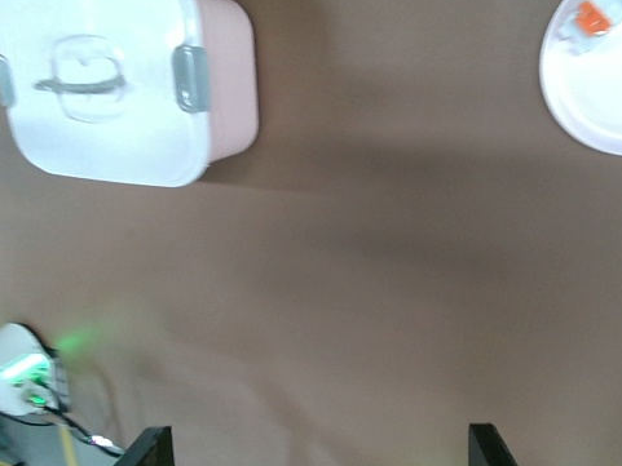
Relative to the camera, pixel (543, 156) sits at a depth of 0.52 m.
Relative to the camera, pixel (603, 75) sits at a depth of 0.47 m.
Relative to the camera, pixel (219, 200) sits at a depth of 0.77 m.
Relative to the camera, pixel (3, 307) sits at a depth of 1.19 m.
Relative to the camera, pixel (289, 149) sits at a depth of 0.68 m.
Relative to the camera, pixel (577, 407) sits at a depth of 0.57 m.
